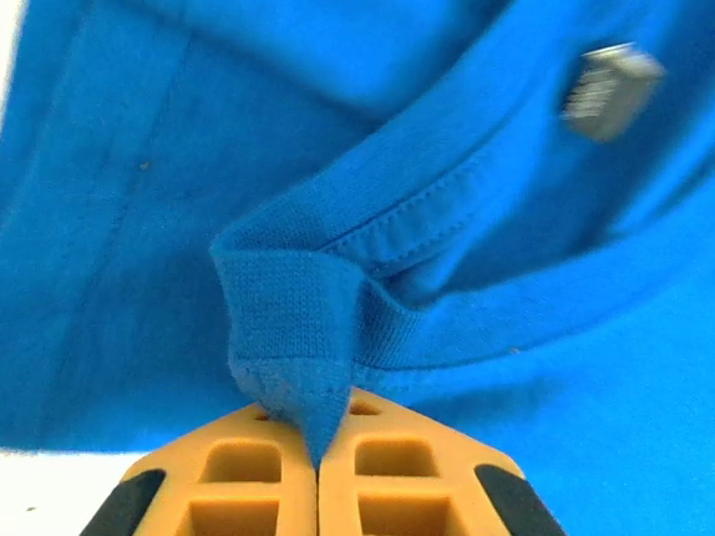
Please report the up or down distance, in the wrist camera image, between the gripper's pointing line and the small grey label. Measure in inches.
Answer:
Up by 2.1 inches.
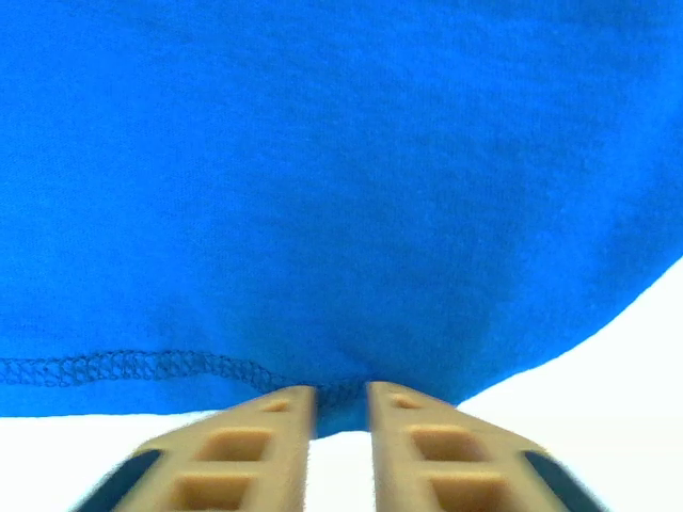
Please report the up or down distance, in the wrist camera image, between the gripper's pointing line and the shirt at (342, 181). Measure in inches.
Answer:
Up by 1.6 inches.
